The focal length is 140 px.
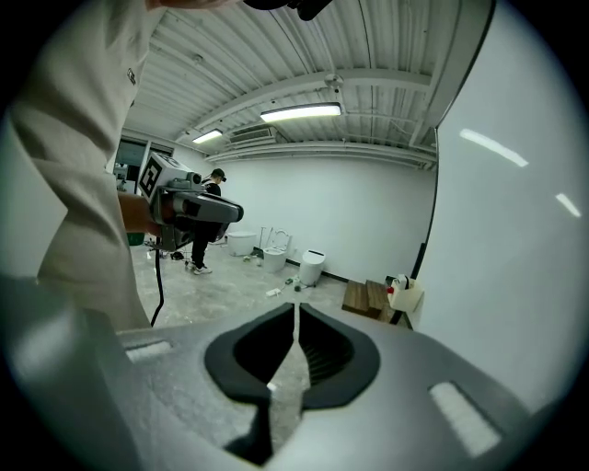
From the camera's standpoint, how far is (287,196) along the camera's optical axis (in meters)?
3.033

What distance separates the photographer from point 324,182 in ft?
8.806

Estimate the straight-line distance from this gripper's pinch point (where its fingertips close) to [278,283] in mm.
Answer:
2180

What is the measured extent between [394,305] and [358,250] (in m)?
2.226

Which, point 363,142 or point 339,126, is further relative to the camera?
point 363,142

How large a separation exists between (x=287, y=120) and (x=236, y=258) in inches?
113.58

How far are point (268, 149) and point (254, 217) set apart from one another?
5.489 feet

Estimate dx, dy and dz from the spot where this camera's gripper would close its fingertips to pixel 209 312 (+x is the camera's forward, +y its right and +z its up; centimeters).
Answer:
(110.3, -90.1, -76.5)

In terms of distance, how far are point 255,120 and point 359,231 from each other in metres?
2.967

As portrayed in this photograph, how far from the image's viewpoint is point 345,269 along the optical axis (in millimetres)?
2626

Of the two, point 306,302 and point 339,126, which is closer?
point 306,302

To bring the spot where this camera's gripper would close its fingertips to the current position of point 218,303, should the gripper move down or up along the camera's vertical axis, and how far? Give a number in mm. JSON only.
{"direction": "down", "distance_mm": 739}

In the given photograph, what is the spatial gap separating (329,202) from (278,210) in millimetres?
1185

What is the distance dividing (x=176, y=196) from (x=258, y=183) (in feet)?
11.560

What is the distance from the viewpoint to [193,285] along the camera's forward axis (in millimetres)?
1537

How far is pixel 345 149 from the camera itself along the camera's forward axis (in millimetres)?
2191

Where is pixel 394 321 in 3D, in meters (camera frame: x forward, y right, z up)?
(0.533, 0.490, -0.430)

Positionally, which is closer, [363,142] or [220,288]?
[220,288]

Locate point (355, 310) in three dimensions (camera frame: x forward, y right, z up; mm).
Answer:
(1647, 811, -1021)

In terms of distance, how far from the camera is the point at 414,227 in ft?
6.701

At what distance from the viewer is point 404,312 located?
0.472m

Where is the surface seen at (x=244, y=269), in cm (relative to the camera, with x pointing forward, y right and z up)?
(235.4, -91.6, -62.9)

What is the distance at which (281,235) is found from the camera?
2.732 metres

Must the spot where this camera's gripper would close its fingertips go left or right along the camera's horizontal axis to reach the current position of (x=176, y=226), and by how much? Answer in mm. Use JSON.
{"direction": "left", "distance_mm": 183}

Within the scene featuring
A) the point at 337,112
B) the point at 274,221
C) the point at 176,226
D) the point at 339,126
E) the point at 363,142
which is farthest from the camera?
the point at 274,221

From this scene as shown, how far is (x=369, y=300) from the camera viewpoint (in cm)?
171.1

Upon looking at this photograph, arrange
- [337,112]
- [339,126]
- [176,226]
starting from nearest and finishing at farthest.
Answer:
[176,226] → [337,112] → [339,126]
